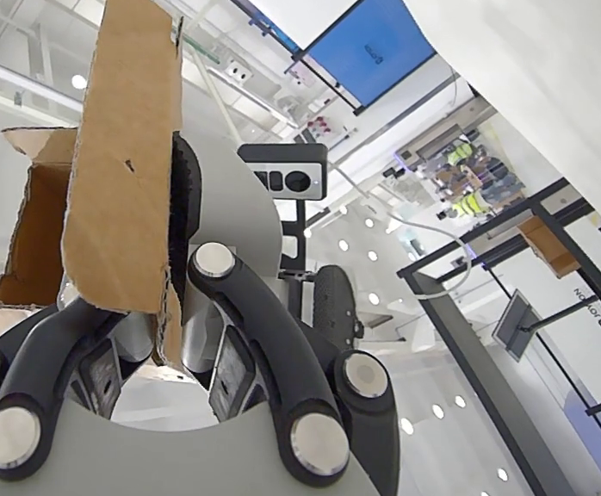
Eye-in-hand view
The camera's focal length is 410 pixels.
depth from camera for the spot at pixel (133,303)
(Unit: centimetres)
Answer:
Depth: 7.7 cm.
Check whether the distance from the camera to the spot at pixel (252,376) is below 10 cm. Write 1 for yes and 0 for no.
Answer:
1
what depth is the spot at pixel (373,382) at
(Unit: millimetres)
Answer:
Maybe 84 mm.
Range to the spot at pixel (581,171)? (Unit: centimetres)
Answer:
The spot at pixel (581,171) sits about 54.3 cm away.
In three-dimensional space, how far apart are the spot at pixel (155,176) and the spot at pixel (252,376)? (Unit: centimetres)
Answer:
Around 4.4 cm.
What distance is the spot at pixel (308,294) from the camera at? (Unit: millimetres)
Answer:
266 mm.
